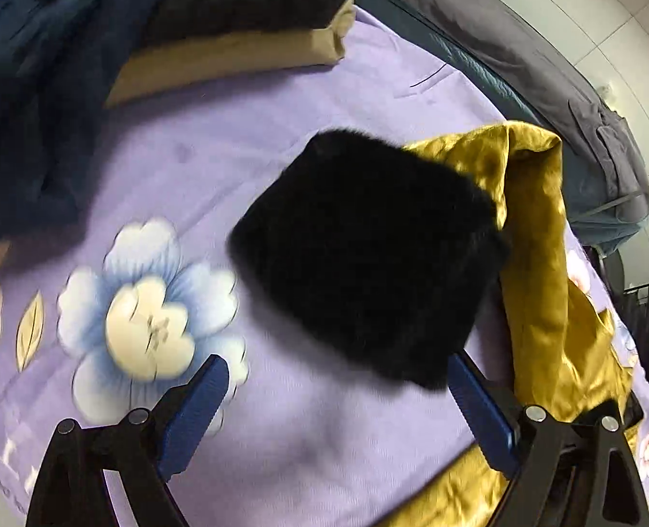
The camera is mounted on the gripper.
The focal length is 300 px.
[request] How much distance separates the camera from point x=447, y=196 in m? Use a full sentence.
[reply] Point x=447, y=196 has a depth from the camera of 0.125 meters.
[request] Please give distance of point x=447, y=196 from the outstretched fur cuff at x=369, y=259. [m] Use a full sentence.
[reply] Point x=447, y=196 and the outstretched fur cuff at x=369, y=259 sit about 0.047 meters from each other.
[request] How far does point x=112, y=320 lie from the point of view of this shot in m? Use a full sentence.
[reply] Point x=112, y=320 sits 0.154 meters from the camera.
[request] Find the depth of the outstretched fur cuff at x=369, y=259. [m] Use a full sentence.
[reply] From the lens, the outstretched fur cuff at x=369, y=259 is about 0.136 meters away.
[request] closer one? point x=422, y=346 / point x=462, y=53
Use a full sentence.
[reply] Point x=422, y=346 and point x=462, y=53 differ in depth, and the closer of them is point x=422, y=346.
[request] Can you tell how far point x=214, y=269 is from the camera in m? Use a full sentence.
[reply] Measured from the camera, point x=214, y=269 is 0.184 meters away.
